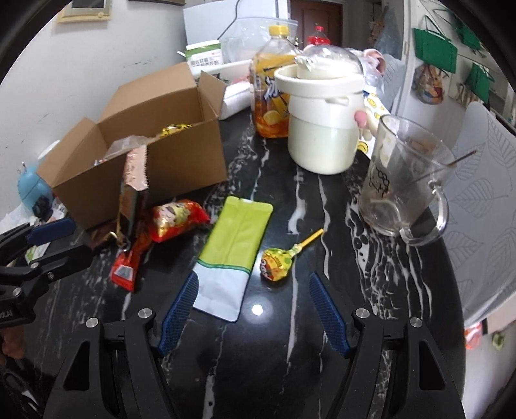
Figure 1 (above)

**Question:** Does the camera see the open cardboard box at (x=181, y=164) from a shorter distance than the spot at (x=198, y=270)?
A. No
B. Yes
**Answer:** A. No

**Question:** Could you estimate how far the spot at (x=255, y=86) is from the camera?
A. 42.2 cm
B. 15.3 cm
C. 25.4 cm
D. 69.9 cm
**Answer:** C. 25.4 cm

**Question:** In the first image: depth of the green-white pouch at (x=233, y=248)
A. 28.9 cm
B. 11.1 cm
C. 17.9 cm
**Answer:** C. 17.9 cm

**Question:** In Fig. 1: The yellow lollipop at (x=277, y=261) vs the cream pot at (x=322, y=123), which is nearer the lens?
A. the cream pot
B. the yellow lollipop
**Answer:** B. the yellow lollipop

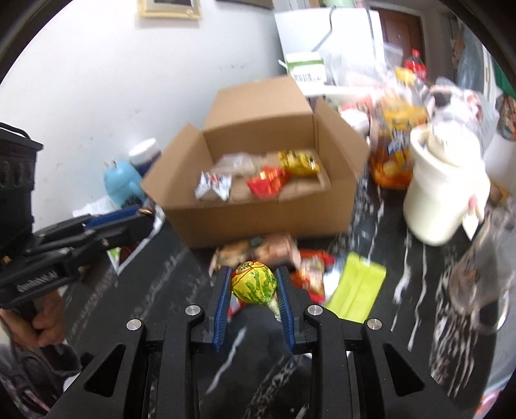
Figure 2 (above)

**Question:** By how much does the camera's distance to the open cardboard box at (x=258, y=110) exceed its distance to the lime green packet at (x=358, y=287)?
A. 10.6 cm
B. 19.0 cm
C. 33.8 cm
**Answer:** B. 19.0 cm

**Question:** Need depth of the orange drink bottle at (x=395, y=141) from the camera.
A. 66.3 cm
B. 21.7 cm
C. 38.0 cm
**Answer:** B. 21.7 cm

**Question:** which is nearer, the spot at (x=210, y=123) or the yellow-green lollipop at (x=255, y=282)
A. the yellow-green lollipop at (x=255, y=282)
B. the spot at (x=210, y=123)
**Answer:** A. the yellow-green lollipop at (x=255, y=282)

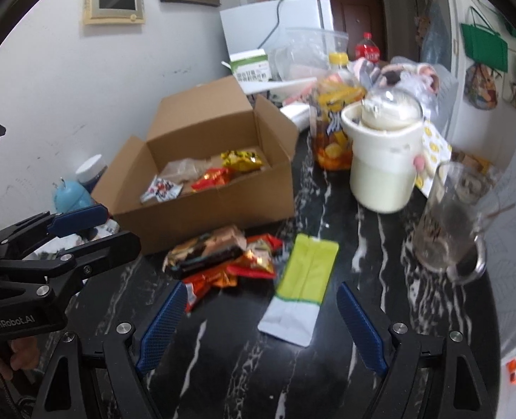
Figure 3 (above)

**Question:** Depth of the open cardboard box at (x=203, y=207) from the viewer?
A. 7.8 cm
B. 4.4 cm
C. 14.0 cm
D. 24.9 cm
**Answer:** D. 24.9 cm

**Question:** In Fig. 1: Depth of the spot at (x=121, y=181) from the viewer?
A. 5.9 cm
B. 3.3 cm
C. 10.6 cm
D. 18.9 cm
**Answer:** D. 18.9 cm

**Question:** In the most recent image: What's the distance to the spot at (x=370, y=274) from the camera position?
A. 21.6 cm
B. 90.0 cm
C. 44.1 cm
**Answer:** A. 21.6 cm

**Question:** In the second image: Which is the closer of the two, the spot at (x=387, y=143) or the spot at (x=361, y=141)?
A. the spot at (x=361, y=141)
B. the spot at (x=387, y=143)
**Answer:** A. the spot at (x=361, y=141)

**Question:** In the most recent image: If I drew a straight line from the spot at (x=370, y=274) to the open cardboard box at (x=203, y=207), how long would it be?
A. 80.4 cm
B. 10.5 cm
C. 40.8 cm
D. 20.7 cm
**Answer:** D. 20.7 cm

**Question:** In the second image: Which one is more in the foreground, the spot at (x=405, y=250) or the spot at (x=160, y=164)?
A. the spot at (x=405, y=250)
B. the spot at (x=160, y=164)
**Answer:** A. the spot at (x=405, y=250)

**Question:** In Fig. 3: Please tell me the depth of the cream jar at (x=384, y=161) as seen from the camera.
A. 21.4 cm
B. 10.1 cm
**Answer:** A. 21.4 cm

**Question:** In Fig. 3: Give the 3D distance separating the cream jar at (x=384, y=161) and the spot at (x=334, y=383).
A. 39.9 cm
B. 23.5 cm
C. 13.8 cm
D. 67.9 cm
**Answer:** B. 23.5 cm

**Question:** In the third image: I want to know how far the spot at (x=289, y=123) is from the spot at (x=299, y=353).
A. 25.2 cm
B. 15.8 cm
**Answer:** A. 25.2 cm

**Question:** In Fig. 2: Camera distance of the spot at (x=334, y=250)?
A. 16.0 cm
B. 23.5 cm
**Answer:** B. 23.5 cm

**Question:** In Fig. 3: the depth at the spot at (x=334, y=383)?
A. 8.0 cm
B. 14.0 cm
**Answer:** B. 14.0 cm

